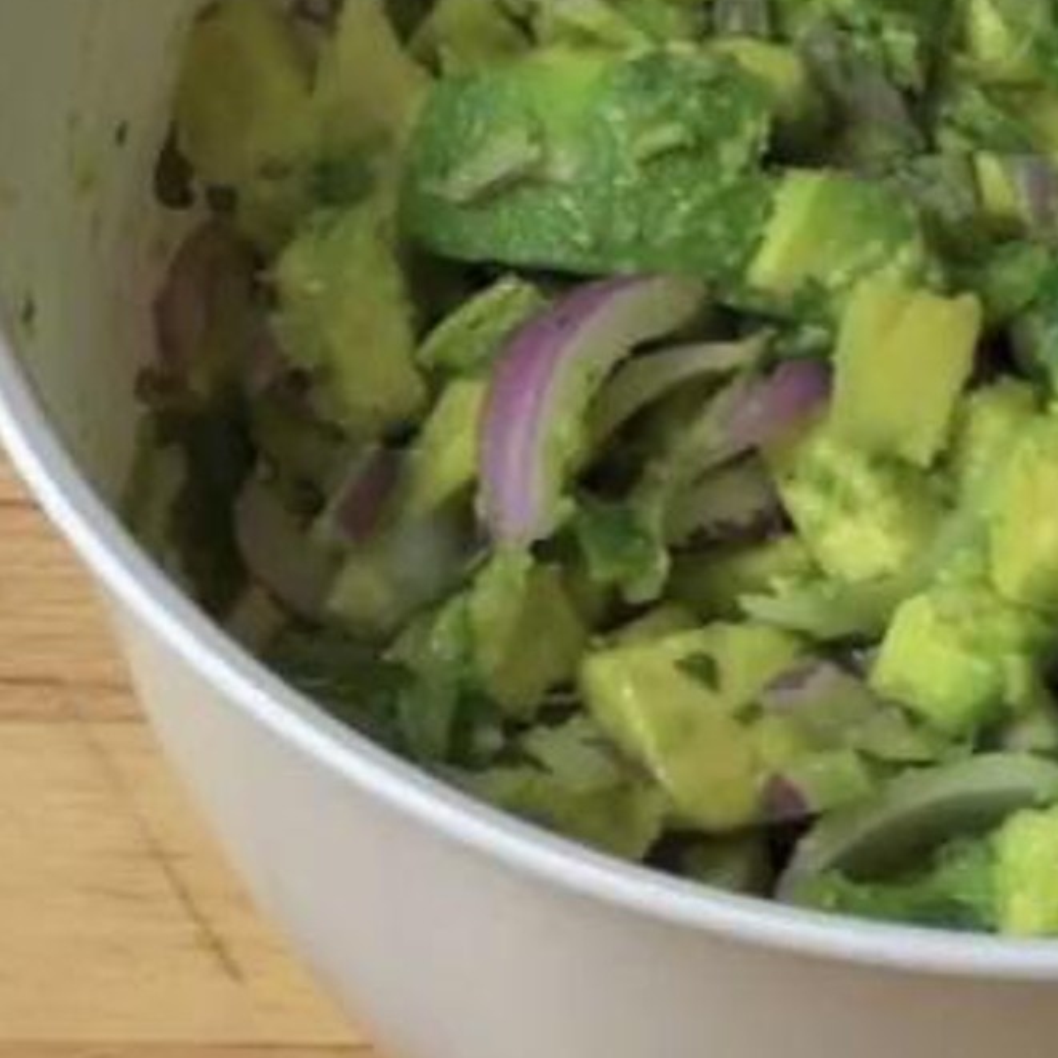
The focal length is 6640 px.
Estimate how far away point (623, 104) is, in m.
0.598
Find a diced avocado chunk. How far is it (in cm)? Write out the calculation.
Position in the image: (594, 164)
Edges: (408, 168), (756, 159)
Apparent size = √((756 - 408)² + (168 - 159)²) = 348 px
Physical size ≈ 3.1 cm
Depth = focal length × physical size / apparent size = 6640 × 3.1 / 348 = 59.1 cm
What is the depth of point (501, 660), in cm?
57.5
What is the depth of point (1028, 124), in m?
0.618
